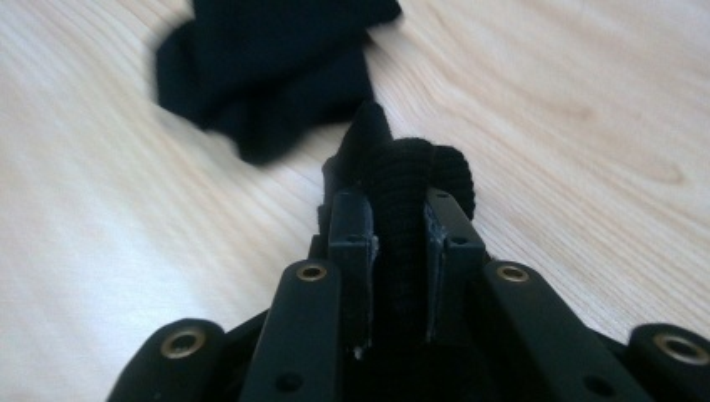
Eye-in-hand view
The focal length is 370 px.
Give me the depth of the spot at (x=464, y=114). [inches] I'd estimate 6.2 in.
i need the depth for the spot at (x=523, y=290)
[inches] It's 2.6 in away.
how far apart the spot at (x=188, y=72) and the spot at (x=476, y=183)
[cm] The distance is about 12.3 cm.
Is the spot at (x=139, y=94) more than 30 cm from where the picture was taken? No
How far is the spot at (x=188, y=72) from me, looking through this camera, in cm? 14.5 cm.
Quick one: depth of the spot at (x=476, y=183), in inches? I'd say 5.6 in.
